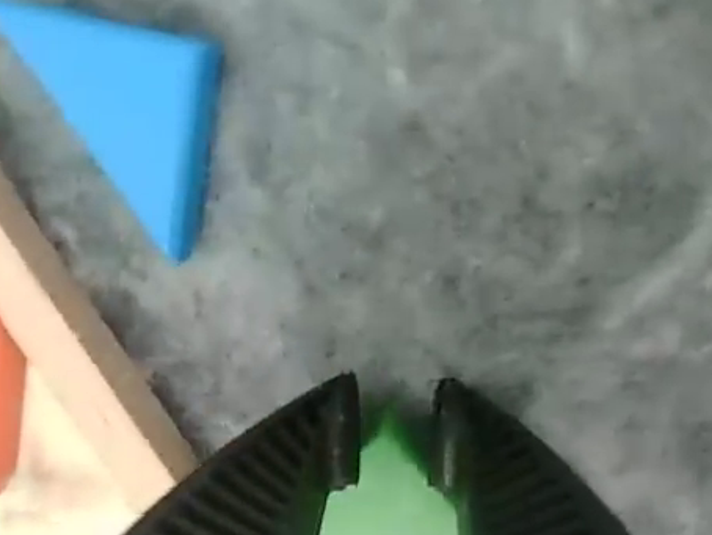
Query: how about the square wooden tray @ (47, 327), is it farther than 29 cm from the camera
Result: No.
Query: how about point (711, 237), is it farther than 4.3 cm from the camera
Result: Yes.
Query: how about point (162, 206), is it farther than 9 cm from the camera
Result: Yes.
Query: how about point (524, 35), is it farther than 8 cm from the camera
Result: Yes.
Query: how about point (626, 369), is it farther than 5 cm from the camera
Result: Yes.
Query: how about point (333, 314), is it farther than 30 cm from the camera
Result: No.
